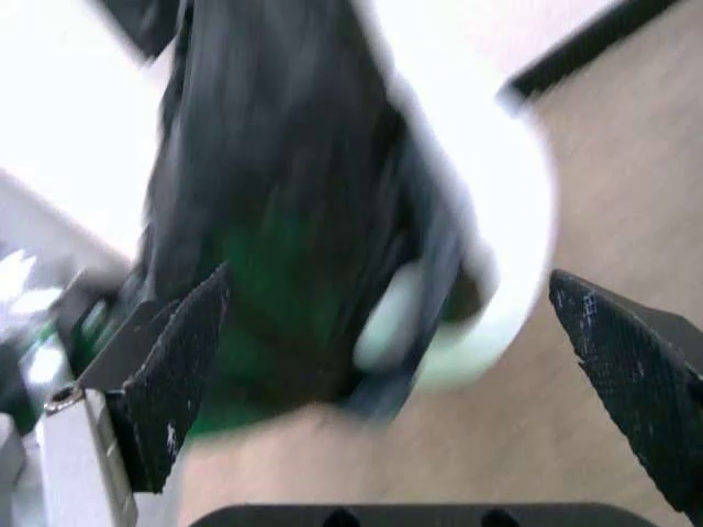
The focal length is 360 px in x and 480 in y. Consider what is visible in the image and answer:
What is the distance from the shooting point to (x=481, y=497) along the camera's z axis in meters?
0.41

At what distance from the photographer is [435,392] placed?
50.1cm

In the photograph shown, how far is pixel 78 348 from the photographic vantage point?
0.764 ft

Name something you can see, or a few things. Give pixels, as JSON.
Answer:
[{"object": "white bin", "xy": [494, 231]}, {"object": "bag", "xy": [275, 209]}]

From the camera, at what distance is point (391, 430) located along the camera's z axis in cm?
51.8

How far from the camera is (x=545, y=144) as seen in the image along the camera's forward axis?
558 millimetres
